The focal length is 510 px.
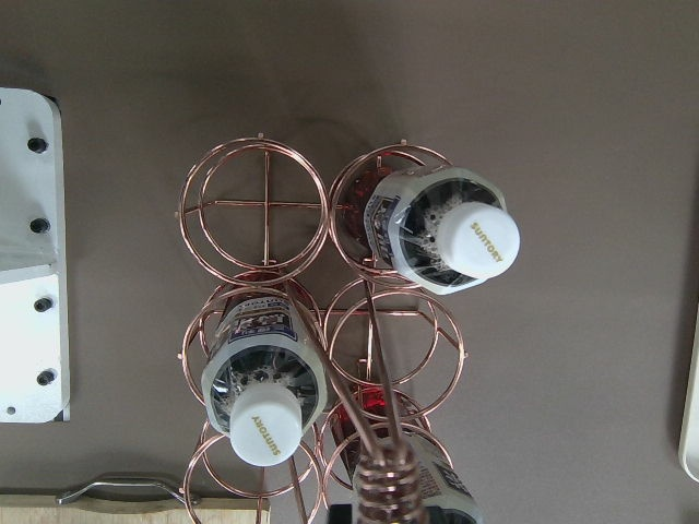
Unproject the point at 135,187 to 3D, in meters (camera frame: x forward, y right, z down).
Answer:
(0.398, -0.167, -0.061)

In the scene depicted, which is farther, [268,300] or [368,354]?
[368,354]

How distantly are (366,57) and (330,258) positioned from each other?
160 millimetres

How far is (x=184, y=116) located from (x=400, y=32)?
18.0 centimetres

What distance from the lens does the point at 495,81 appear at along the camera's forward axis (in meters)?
0.406

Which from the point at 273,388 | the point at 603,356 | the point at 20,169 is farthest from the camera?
the point at 603,356

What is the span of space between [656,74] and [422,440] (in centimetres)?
34.9

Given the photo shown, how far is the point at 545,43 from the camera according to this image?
40.4 cm

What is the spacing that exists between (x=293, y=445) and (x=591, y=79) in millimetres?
371

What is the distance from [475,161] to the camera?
1.361 ft

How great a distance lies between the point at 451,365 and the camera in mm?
442

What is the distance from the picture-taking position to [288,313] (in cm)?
31.4

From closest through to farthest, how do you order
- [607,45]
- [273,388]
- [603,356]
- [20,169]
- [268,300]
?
[273,388], [268,300], [20,169], [607,45], [603,356]

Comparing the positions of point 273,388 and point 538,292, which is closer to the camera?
point 273,388

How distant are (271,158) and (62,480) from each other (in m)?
0.326

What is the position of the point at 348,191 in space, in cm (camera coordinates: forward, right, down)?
(40.0, -0.1, -5.8)

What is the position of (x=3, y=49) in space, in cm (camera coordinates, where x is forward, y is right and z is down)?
(37.5, -25.7, -16.0)

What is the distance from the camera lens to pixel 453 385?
0.427 meters

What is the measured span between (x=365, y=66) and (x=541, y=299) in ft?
0.800

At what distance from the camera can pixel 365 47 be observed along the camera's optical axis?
39.4cm

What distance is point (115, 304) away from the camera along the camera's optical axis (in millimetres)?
411

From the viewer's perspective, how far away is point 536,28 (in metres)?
0.402

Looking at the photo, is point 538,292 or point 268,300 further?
point 538,292
